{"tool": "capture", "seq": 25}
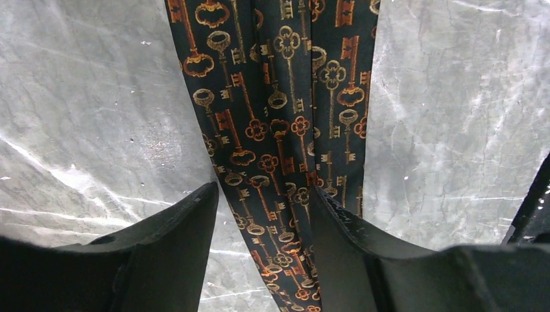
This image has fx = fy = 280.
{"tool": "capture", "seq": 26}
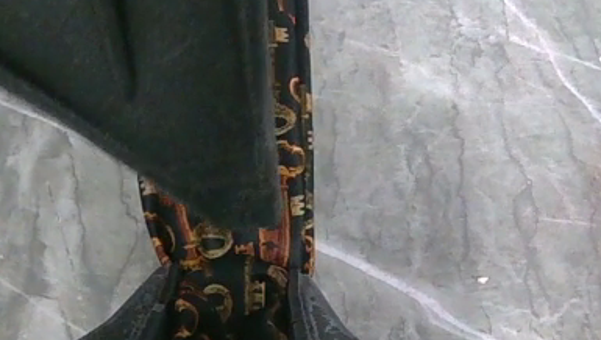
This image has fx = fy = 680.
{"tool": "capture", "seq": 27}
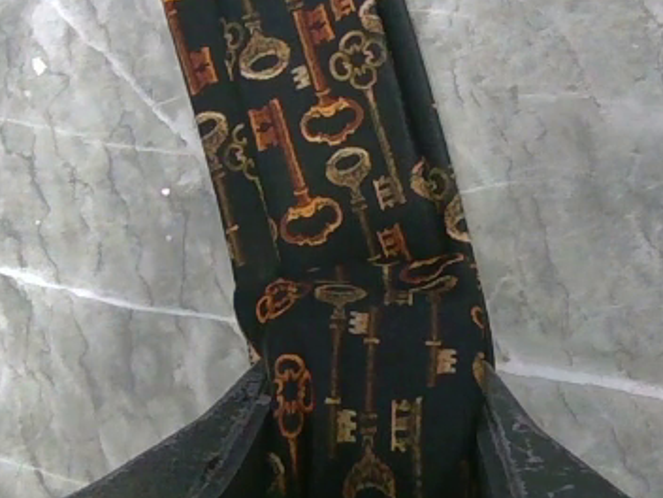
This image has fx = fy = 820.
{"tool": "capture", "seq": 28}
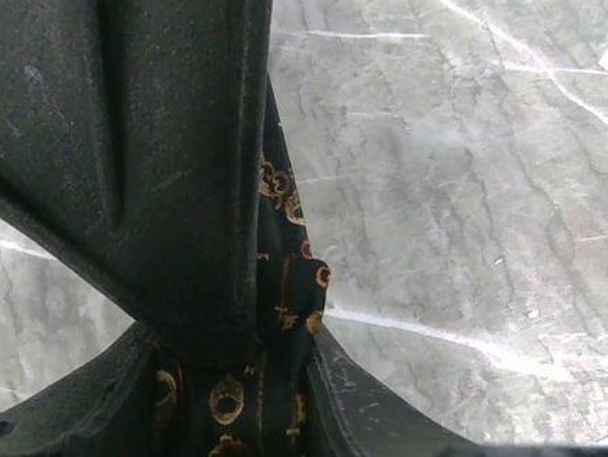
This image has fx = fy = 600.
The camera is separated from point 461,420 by 14.6 cm.
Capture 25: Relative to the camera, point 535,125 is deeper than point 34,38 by 3.6 cm.
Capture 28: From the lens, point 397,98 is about 16.4 cm away.
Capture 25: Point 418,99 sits 13.6 cm from the camera.
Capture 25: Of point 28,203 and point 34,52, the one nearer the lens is point 34,52.
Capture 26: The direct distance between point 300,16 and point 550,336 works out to 9.2 cm.
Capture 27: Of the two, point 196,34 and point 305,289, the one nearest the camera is point 305,289.
